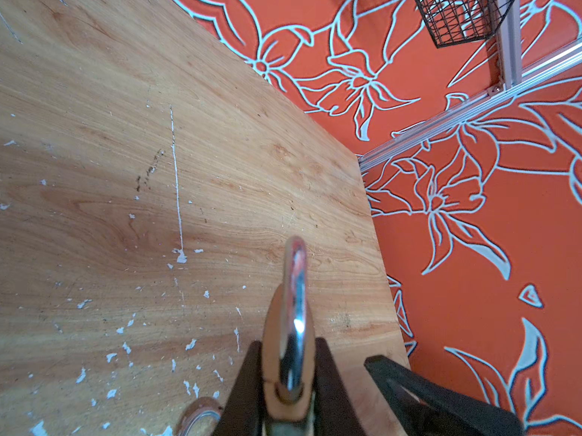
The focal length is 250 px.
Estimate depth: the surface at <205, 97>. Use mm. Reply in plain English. In this image, the depth of the surface at <205, 97> is roughly 351 millimeters.
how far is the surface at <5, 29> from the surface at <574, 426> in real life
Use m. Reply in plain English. The Euclidean distance from the surface at <574, 426> to the surface at <5, 29> measures 0.926 meters.
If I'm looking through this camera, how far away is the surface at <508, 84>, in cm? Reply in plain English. The surface at <508, 84> is at a depth of 59.2 centimeters.
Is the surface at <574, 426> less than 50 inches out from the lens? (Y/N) Y
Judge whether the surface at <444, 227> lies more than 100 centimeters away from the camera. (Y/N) N
